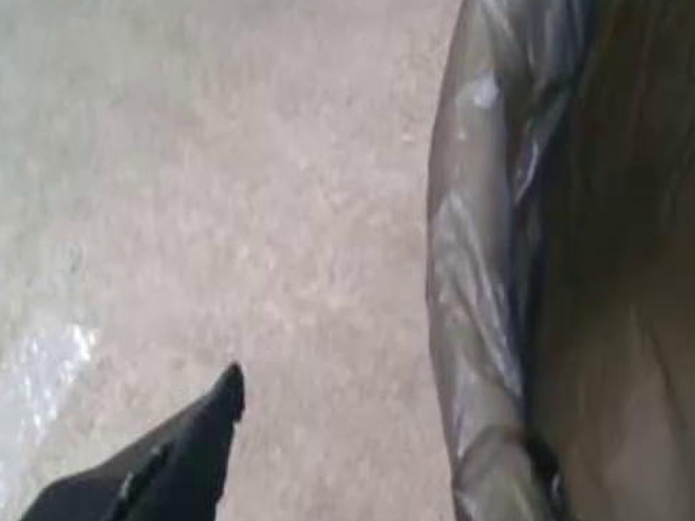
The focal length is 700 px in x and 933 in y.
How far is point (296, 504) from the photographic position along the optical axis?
0.390 meters

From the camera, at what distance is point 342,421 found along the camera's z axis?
40.6cm

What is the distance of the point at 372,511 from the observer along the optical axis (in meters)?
0.379

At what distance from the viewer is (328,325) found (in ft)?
1.431

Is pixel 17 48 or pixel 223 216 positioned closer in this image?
pixel 223 216

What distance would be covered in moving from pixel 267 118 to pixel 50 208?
0.148 m

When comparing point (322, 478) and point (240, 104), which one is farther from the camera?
point (240, 104)

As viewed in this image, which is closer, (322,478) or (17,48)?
(322,478)

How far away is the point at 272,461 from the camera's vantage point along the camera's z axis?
15.90 inches

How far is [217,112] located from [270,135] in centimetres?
4.2

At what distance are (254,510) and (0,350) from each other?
0.185 m

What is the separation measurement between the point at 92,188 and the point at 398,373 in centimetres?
23.5

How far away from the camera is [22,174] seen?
0.524 m

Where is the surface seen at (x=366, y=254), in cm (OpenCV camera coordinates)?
(1.4, -0.2, 45.4)

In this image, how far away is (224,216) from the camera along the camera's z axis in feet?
1.589

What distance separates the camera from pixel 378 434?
0.398 m

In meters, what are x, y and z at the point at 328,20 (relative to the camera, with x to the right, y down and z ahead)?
(-0.011, -0.130, 0.544)

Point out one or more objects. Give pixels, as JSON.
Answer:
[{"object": "bin", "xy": [497, 319]}]
